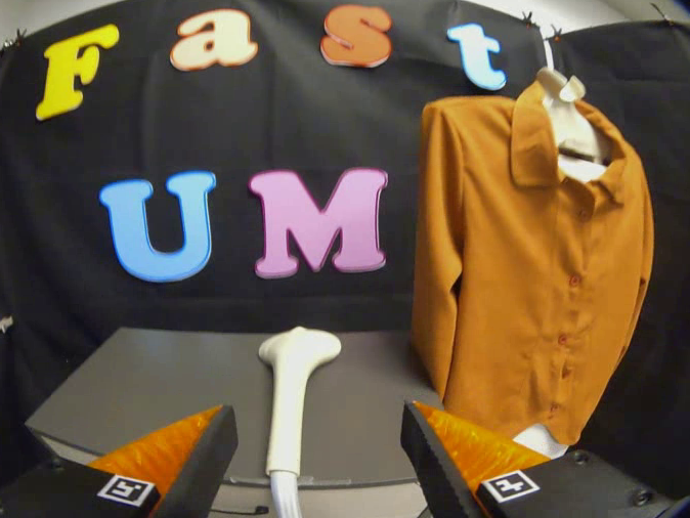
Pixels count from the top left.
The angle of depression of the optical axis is 18 deg.
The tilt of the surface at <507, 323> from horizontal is 80 deg.
